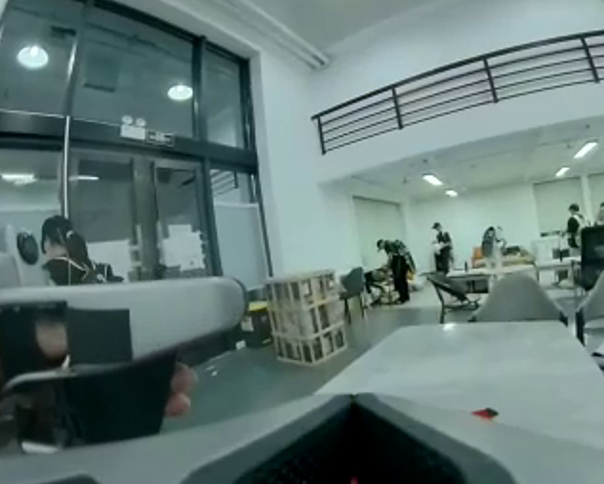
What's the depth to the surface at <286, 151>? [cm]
432.6 cm or so.

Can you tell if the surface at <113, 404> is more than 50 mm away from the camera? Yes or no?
Yes.

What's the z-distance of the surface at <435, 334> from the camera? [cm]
I'd estimate 93.9 cm.

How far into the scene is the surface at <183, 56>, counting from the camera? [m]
About 3.592 m from the camera.

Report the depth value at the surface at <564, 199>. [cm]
The camera is 374.5 cm from the surface at <564, 199>.

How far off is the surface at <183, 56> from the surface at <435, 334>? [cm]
Looks like 448.2 cm.

